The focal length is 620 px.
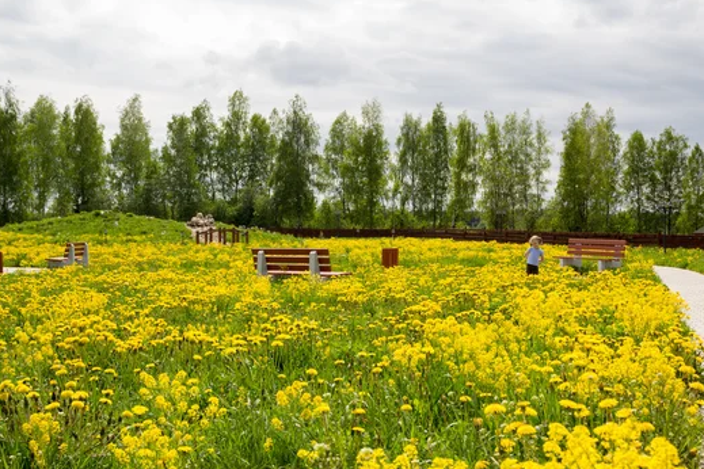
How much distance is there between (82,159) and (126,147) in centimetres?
613

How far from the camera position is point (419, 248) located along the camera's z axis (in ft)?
89.7

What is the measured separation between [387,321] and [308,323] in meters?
1.41

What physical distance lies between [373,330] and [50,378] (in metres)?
3.73

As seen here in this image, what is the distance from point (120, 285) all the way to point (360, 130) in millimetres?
54086

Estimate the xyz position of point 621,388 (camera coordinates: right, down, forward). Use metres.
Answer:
(1.93, 1.10, 4.42)

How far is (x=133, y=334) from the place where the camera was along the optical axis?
753 centimetres

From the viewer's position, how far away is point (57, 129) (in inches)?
2648

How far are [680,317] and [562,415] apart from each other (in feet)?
17.8

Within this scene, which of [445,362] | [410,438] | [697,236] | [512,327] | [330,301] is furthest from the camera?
[697,236]

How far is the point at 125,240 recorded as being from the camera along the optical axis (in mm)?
32783

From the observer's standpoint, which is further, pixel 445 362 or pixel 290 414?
pixel 445 362

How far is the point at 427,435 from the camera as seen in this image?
4.49m

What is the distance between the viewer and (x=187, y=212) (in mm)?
64374

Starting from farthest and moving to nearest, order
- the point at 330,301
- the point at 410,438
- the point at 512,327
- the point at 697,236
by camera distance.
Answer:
the point at 697,236, the point at 330,301, the point at 512,327, the point at 410,438

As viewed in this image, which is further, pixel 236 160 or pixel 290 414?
pixel 236 160

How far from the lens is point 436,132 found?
65.4 meters

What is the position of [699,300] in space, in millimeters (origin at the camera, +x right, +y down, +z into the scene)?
(7114, 1347, 12623)

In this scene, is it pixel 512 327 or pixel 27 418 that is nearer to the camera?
pixel 27 418

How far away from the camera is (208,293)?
35.0 feet

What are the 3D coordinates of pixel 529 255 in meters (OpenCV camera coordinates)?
(4.00, 0.47, 13.88)

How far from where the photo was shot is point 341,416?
4.51 meters

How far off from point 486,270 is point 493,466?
1061 cm
